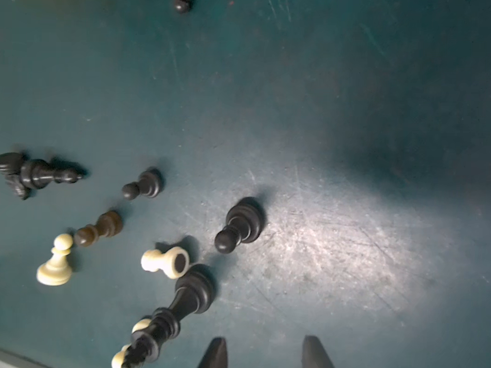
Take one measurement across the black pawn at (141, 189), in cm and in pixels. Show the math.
Actual size ≈ 2.4 cm
Edges: (127, 199), (161, 176)
Size in pixels = √((161 - 127)² + (199 - 176)²) = 41 px
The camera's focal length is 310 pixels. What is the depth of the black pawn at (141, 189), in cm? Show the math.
Distance from the camera = focal length × actual size / size in pixels = 310 × 2.4 / 41 = 18.1 cm
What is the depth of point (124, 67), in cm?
18.6
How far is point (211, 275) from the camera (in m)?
0.198
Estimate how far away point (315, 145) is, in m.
0.158
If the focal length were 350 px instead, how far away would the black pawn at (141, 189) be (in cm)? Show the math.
Distance from the camera = focal length × actual size / size in pixels = 350 × 2.4 / 41 = 20.5 cm
